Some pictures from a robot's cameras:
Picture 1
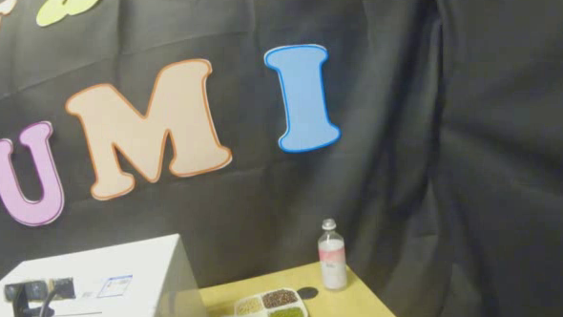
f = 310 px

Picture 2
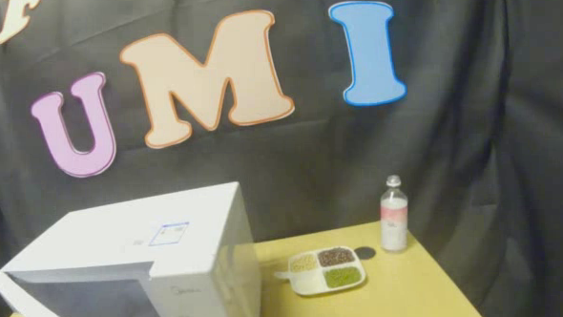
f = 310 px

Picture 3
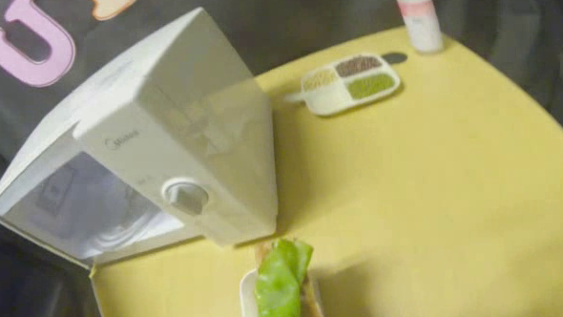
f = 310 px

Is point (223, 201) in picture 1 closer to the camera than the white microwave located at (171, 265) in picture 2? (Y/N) N
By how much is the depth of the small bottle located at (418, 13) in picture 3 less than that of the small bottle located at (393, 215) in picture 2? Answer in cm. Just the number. 20.0
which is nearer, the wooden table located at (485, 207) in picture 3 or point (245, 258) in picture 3 wooden table located at (485, 207) in picture 3
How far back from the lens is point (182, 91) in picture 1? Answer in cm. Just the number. 69.2
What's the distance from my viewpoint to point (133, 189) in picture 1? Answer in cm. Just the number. 69.7
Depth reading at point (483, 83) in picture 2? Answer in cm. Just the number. 69.1
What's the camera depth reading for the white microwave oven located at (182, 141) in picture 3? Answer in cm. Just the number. 24.1
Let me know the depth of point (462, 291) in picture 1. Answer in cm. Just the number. 75.0
